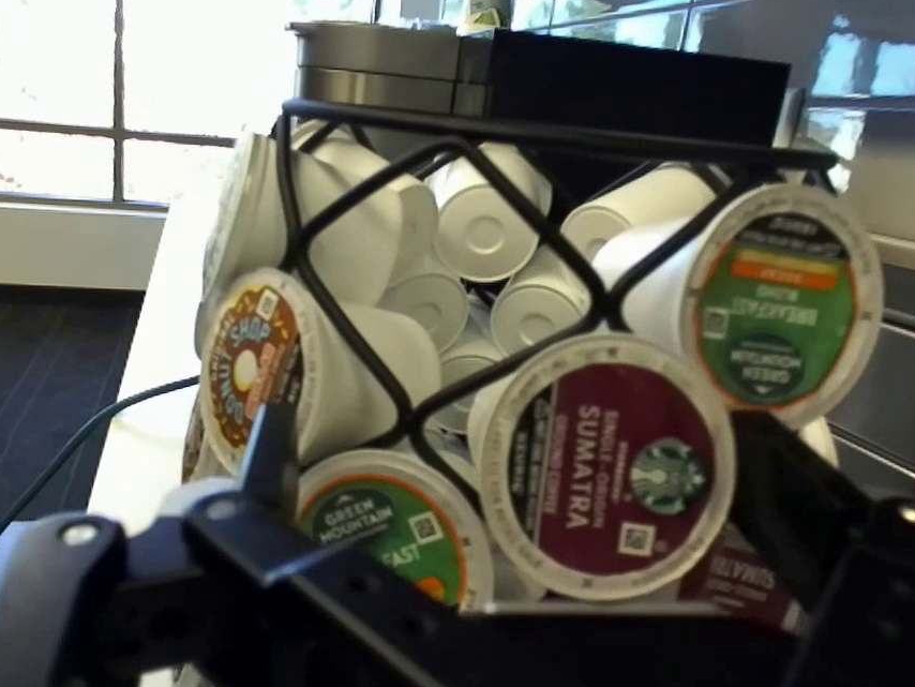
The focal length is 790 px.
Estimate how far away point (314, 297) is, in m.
0.175
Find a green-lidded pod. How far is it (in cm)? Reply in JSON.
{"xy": [370, 521], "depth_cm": 16.4}
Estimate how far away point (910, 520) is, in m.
0.112
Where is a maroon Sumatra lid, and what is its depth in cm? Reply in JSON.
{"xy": [608, 467], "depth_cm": 14.5}
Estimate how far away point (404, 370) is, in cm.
18.0
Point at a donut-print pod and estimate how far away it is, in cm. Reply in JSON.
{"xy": [254, 361], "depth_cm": 18.1}
